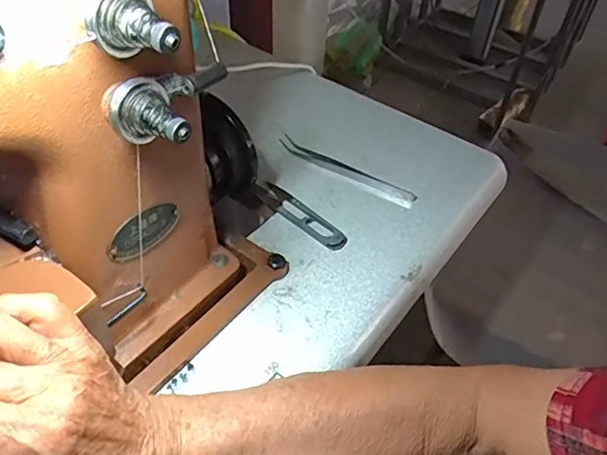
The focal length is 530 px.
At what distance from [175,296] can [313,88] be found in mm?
322

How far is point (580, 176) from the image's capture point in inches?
32.12

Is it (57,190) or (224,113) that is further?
(224,113)

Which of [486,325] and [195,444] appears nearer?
[195,444]

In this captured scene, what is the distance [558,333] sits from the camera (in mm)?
646

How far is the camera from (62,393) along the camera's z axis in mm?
244

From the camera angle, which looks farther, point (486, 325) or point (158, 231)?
point (486, 325)

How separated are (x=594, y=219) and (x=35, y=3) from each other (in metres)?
0.798

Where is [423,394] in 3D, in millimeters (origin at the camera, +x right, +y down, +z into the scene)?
(77, 107, 341)

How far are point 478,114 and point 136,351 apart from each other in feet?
5.301

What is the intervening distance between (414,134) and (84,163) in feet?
1.198

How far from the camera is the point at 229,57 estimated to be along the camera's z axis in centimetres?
67.2

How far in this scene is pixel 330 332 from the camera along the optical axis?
15.59 inches

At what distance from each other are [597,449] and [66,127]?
30.7cm

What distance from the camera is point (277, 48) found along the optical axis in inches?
71.27

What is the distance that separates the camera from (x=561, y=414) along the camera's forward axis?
0.292 m

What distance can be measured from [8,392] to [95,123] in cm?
13.1

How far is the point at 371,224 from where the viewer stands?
47.2cm

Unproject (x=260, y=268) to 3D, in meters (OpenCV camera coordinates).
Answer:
(-0.035, 0.033, 0.426)

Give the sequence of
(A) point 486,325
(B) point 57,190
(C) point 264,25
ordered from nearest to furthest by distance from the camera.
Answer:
(B) point 57,190 → (A) point 486,325 → (C) point 264,25

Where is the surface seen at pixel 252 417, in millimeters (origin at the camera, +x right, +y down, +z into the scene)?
(-29, 110, 308)

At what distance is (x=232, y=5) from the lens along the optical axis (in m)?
1.715

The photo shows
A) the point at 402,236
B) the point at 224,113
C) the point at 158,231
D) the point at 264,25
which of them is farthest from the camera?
the point at 264,25
